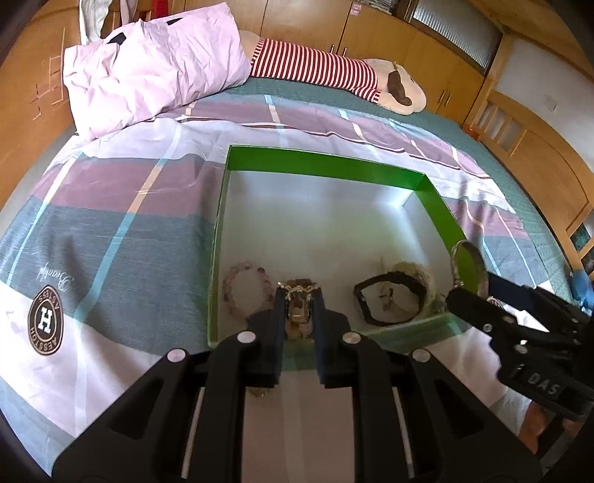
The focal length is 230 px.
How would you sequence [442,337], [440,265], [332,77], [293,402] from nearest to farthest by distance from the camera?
[293,402] → [442,337] → [440,265] → [332,77]

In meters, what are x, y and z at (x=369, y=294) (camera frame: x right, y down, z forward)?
(0.079, 0.063, 0.235)

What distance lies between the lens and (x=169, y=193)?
0.876ft

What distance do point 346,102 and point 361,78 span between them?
20.7 cm

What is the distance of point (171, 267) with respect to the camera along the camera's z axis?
0.682 ft

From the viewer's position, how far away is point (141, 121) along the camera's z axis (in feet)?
1.224

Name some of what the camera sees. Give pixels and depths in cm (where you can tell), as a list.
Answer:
- striped plush toy [334,74]: 74.1 cm
- green-walled box [319,165]: 27.0 cm
- crumpled lilac pillow [156,71]: 33.2 cm
- black watch [390,301]: 22.1 cm
- pale woven bangle [420,273]
- plaid bedsheet [111,230]: 21.3 cm

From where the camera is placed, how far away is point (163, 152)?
0.321 meters

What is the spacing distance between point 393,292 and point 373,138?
0.432 metres

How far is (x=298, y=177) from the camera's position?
0.913 feet

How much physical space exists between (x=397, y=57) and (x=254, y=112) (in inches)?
39.33

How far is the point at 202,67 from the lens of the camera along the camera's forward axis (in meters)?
0.427

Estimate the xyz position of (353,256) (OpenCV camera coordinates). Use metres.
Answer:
(0.068, 0.024, 0.265)

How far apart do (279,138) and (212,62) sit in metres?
0.331

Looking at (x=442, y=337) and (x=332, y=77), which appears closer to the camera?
(x=442, y=337)

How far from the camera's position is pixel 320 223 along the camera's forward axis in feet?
0.939

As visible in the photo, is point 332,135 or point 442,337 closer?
point 442,337

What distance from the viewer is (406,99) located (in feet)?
2.438
